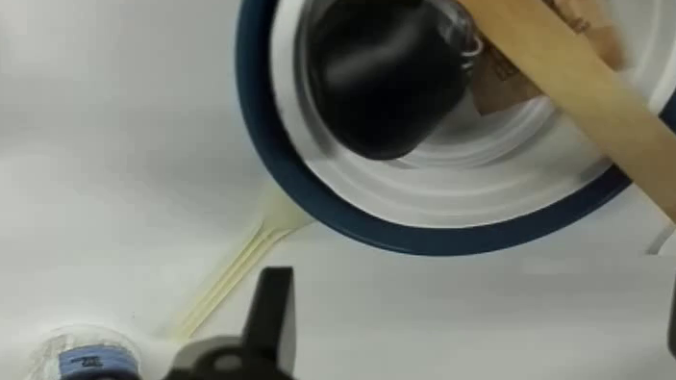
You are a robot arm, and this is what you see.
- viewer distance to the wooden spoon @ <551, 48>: 9.4 inches
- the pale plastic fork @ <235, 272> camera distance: 14.8 inches
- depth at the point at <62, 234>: 13.7 inches
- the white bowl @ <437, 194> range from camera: 11.6 inches
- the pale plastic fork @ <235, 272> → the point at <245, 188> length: 2.3 inches
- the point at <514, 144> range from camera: 11.7 inches
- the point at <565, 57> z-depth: 9.5 inches
